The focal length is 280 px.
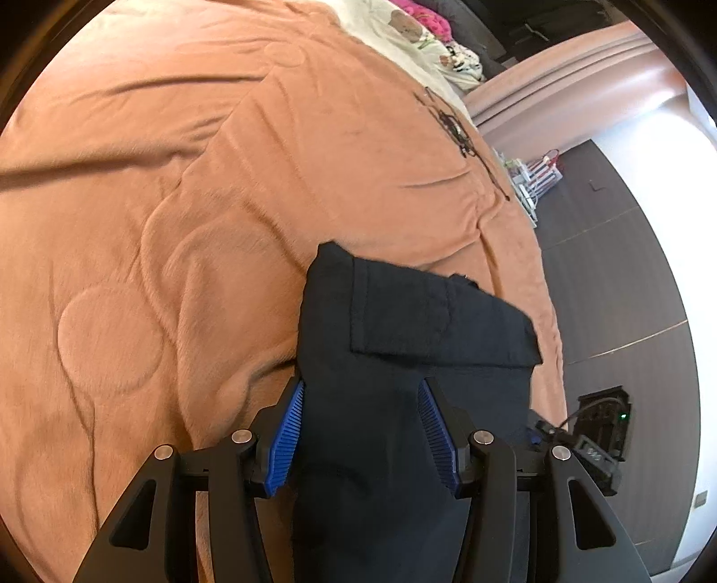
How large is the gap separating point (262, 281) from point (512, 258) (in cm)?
43.4

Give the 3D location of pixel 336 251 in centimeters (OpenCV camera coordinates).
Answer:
(-1.2, -3.0, 14.6)

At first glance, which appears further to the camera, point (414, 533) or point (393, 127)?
point (393, 127)

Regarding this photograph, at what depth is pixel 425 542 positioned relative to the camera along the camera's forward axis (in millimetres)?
113

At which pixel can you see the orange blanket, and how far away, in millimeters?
(179,224), 122 millimeters

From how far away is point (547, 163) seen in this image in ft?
4.197

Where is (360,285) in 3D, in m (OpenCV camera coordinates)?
(0.001, -0.012, 0.143)

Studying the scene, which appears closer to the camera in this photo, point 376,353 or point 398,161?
point 376,353

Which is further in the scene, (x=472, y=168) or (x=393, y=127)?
(x=472, y=168)

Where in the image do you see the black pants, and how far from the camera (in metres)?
(403, 359), 0.142 metres

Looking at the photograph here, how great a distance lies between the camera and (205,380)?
0.357 ft

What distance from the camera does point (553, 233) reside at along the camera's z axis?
1335 mm

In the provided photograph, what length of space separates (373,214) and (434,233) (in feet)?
0.277

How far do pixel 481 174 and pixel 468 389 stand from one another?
0.490 m

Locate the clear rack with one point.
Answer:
[535,180]

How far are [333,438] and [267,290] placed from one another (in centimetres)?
8.4

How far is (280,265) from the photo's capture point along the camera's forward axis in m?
0.156

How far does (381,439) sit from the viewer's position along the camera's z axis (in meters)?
0.121

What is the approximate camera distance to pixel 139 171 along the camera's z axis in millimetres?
110

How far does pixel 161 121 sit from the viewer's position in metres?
0.119
